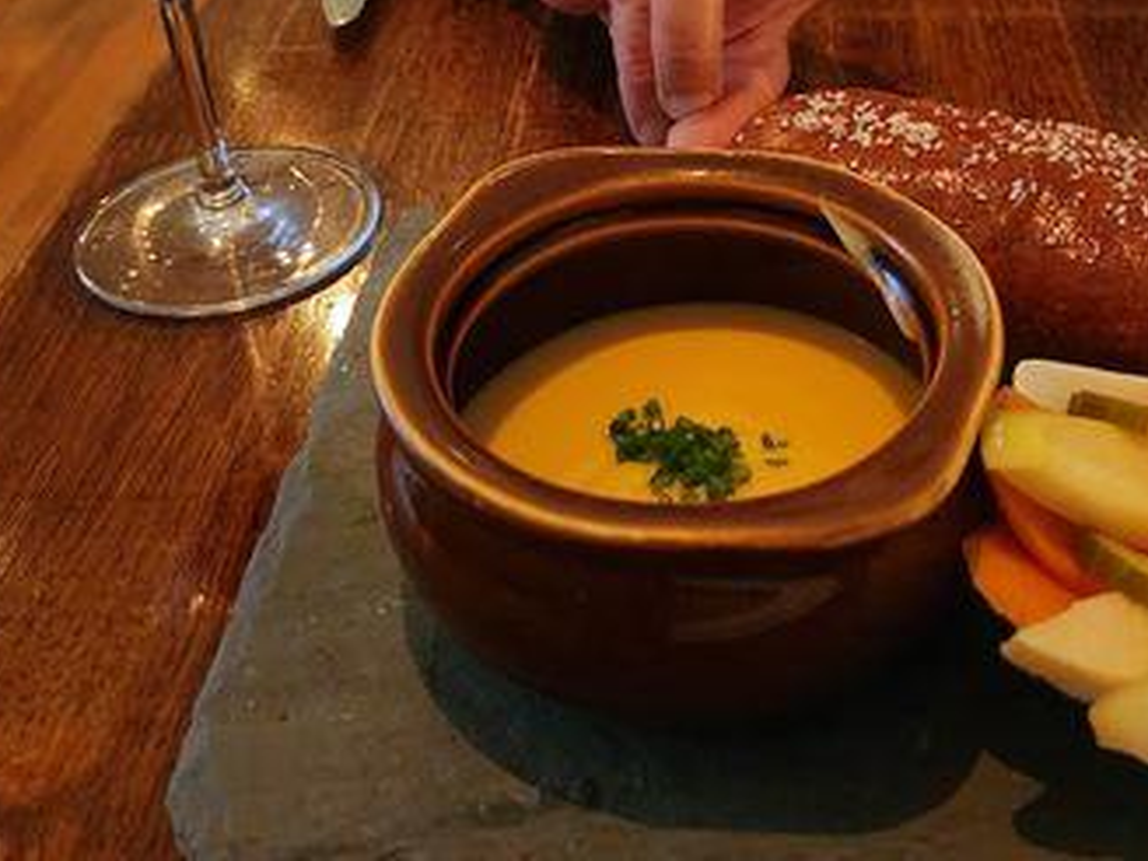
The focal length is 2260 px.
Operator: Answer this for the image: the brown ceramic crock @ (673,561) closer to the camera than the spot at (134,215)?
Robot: Yes.
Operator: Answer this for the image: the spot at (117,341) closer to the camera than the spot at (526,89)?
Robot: Yes.
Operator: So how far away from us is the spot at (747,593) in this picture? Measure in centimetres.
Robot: 43.6 cm.
